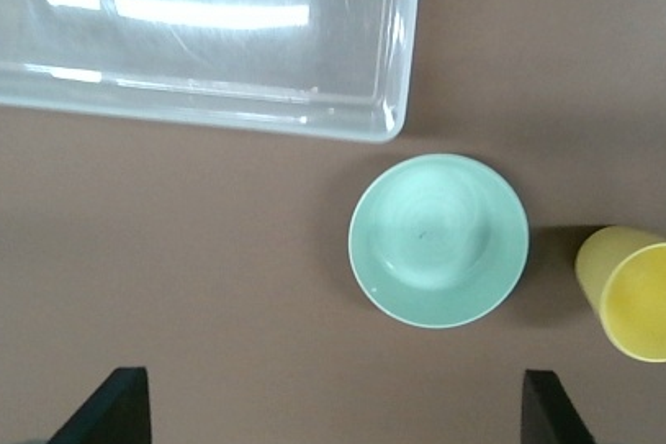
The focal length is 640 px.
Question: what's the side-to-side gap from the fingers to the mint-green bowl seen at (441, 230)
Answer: Something like 5.8cm right.

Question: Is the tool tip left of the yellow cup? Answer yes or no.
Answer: yes

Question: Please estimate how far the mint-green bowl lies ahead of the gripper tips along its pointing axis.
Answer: Approx. 30.5cm.

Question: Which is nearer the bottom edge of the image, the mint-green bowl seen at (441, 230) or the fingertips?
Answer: The fingertips are nearer the bottom of the image than the mint-green bowl seen at (441, 230).

